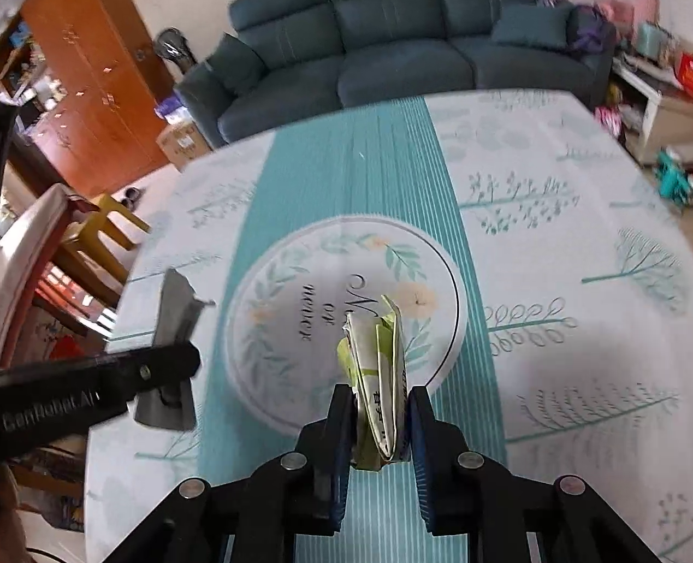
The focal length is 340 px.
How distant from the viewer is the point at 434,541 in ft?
0.48

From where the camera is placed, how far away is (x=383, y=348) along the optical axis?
0.12 meters

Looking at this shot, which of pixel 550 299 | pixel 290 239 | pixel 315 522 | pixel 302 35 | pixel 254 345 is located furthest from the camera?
pixel 302 35

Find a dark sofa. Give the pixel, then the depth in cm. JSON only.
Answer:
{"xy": [391, 51], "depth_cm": 138.2}

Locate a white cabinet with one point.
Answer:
[681, 100]

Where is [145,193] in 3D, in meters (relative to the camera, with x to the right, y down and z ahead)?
(-1.493, -0.680, 2.108)

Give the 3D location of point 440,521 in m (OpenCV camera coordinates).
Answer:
(0.020, 0.053, 0.058)

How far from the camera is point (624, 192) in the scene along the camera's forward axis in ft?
0.81

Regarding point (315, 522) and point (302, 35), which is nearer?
point (315, 522)

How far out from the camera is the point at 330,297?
0.859ft

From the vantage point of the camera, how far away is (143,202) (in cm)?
202.4

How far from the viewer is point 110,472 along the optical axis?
0.22 metres

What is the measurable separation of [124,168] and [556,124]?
292.3 centimetres

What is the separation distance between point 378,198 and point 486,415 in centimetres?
21.8

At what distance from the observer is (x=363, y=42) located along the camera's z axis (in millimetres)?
1529

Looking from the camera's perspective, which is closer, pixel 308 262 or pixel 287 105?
pixel 308 262

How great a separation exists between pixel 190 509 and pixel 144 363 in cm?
6.3

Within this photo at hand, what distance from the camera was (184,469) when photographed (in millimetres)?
209

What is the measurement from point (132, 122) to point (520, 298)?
2682 mm
